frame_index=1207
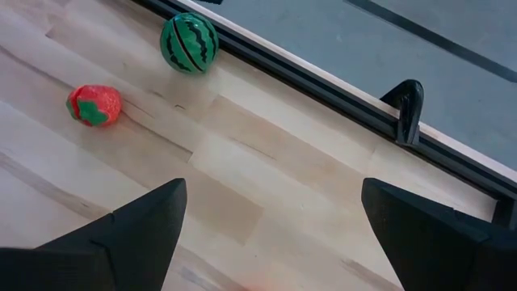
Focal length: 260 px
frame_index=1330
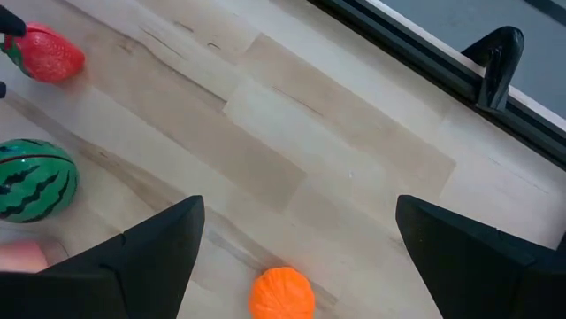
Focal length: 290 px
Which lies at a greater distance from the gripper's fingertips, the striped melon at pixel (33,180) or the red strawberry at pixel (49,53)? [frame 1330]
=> the red strawberry
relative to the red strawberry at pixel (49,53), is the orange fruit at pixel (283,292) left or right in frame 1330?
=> right
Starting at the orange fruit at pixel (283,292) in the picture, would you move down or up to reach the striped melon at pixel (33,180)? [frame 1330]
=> up
